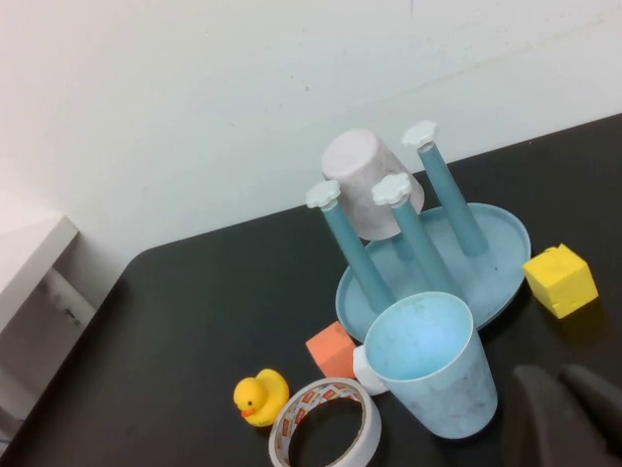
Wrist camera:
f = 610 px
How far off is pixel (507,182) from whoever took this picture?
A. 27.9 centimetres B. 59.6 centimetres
B
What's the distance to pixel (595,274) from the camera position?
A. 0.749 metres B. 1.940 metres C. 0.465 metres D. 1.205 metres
C
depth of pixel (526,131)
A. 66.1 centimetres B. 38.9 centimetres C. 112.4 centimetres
A
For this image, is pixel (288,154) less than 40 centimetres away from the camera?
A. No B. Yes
A
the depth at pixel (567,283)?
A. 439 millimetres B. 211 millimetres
A
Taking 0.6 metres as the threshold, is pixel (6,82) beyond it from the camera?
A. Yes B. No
A
